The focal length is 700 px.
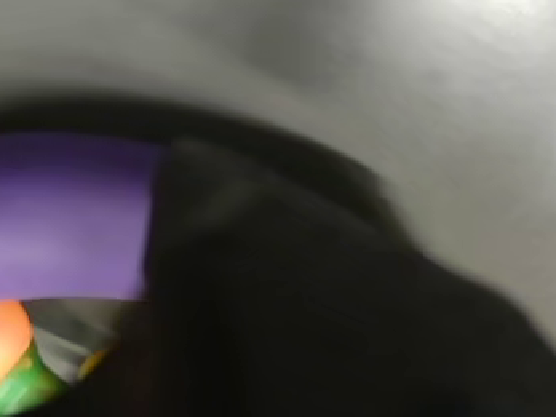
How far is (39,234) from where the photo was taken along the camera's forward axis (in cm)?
14.5

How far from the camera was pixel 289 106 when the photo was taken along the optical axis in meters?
0.15

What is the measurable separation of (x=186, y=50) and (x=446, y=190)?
0.07 m

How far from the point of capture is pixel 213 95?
0.15 meters

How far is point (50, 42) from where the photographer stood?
14.7 cm

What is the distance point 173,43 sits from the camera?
0.14 m

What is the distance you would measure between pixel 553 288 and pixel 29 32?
0.15 metres

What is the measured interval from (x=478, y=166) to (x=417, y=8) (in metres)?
0.04

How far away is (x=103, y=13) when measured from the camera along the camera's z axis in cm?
14.1

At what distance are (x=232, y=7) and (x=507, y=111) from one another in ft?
0.20

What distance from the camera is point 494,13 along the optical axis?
0.13 m

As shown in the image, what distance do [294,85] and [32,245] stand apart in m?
0.07

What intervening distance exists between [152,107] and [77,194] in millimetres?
28

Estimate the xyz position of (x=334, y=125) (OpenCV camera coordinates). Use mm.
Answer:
(13, -19, 153)

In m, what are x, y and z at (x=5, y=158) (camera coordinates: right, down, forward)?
(-0.061, -0.012, 0.145)

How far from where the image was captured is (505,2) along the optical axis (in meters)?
0.12

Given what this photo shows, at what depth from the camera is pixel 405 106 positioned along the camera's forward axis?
146mm

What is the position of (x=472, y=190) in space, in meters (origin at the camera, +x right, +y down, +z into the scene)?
(0.046, -0.005, 0.159)
